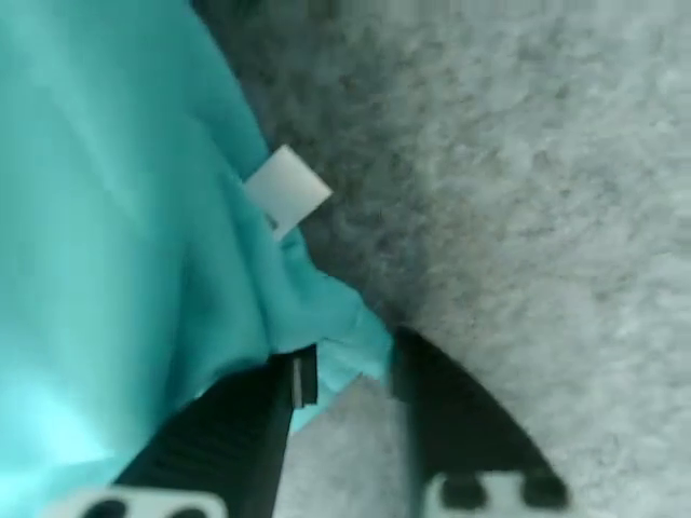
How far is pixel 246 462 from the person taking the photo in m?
0.085

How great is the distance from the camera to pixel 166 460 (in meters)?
0.085

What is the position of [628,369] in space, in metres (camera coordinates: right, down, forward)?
(0.084, 0.033, 0.141)

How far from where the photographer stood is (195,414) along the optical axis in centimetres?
9.8

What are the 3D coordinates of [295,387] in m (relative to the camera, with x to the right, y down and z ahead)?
(-0.010, 0.033, 0.120)

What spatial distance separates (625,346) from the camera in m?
0.136

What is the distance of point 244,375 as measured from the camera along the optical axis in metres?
0.112

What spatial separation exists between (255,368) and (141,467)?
1.40 inches

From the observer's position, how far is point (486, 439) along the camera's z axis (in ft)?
0.292

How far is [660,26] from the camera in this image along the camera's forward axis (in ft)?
0.268

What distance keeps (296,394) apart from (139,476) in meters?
0.045

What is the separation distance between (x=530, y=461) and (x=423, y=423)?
0.76 inches

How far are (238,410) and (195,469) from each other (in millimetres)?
17

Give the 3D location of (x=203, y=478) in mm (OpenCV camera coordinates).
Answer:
(-22, 37, 82)

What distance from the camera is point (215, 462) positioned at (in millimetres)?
85

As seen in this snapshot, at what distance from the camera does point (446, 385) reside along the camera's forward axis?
106mm
